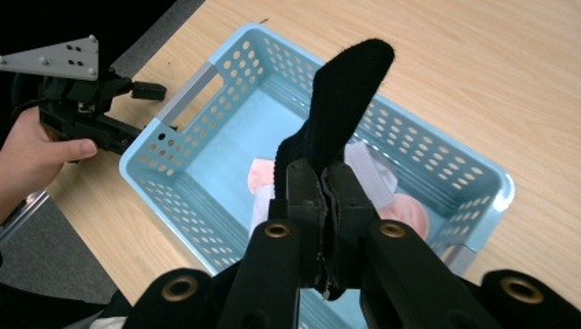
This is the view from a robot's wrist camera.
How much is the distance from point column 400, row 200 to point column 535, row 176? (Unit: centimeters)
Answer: Close to 13.4 centimeters.
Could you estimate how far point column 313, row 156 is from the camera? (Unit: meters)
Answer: It's 0.107 meters away.
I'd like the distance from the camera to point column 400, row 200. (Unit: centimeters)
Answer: Approximately 29.9 centimeters.
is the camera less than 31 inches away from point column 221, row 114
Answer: yes
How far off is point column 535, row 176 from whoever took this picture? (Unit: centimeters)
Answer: That's 29.3 centimeters.
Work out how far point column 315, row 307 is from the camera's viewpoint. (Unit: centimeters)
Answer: The depth is 29.5 centimeters.
